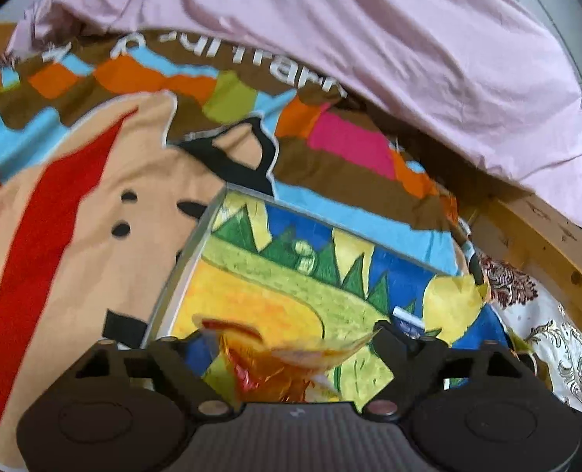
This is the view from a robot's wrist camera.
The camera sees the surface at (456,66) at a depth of forty-one centimetres.
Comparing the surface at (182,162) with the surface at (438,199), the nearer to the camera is the surface at (182,162).
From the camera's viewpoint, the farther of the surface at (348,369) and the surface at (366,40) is the surface at (366,40).
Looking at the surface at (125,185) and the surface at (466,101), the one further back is the surface at (466,101).
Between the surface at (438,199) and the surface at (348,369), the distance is thirty-five centimetres.
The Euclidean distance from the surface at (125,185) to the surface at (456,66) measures fifty-six centimetres.
